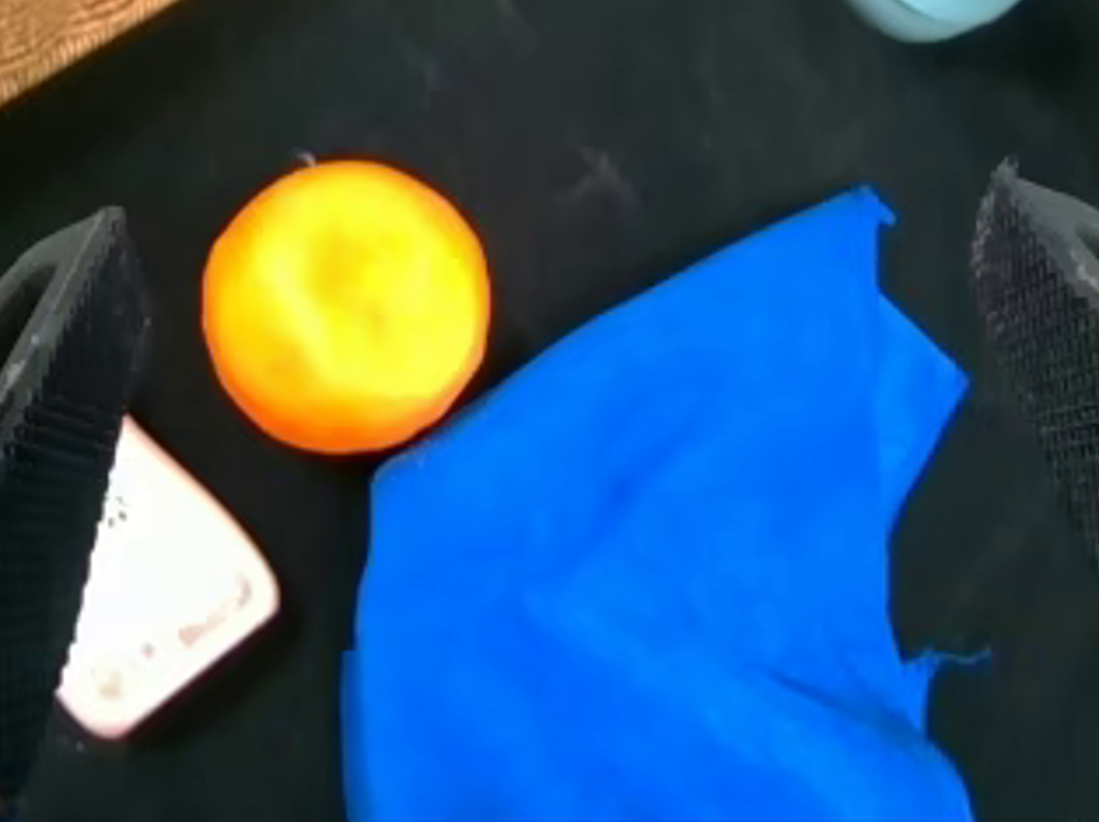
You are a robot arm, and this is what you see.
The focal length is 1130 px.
(1) Is the 2 inches opening of the gripper too small for the orange fruit @ [341, 313]? Yes or no?
Solution: Yes.
(2) Relative position in the image: is the orange fruit @ [341, 313] right or left of the blue towel @ [638, 694]?
Solution: Left.
(3) If the robot picked up the blue towel @ [638, 694] and carried it over to the orange fruit @ [341, 313], would it move up or down in the image?
Solution: Up.
